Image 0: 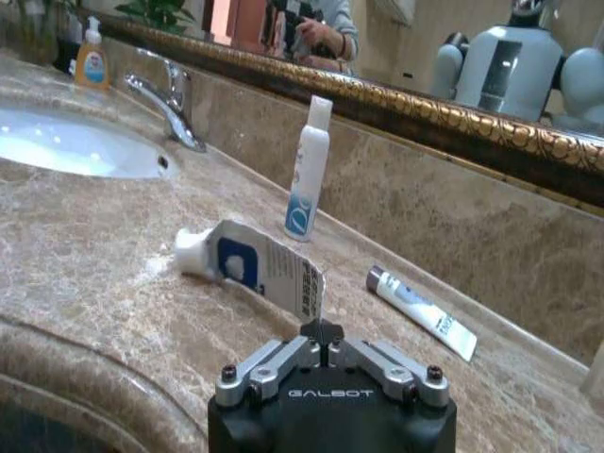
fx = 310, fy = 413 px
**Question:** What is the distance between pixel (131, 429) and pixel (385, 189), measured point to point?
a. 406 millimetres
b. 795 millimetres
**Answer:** a

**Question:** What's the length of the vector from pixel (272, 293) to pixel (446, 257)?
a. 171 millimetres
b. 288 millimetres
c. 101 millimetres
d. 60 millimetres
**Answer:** b

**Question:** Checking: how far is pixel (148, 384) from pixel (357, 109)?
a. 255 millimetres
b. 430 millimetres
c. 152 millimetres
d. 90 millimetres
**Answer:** b

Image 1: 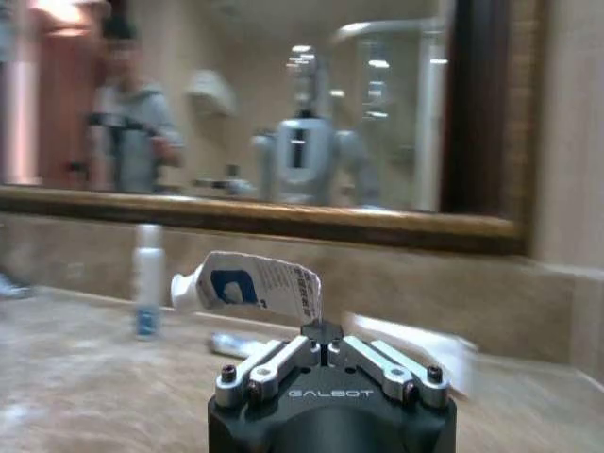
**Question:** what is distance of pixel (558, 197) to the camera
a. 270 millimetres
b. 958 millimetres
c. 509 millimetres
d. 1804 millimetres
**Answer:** c

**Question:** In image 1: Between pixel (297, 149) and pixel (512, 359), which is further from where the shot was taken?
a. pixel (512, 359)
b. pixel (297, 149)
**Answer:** b

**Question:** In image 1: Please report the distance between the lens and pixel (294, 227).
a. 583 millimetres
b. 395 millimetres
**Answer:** a

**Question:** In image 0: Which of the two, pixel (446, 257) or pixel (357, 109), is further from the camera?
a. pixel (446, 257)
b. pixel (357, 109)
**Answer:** b

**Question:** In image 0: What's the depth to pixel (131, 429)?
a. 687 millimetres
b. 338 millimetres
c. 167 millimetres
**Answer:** c

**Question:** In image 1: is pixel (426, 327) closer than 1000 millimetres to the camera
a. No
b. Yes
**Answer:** b

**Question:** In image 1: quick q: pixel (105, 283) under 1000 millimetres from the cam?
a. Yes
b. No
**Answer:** a

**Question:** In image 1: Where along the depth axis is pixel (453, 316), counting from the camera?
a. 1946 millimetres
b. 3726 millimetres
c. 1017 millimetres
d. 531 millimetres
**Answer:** d

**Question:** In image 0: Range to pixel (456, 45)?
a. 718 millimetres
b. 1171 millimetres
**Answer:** b

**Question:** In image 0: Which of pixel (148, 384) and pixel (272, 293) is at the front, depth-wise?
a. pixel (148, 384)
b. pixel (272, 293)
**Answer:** a

